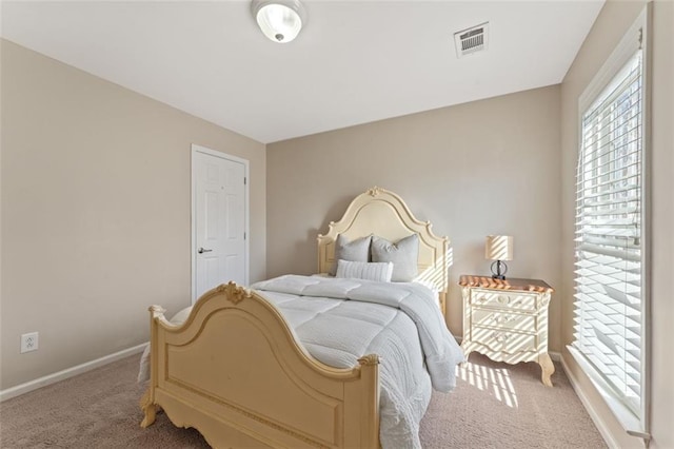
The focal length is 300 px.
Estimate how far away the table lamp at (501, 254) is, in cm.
256.1
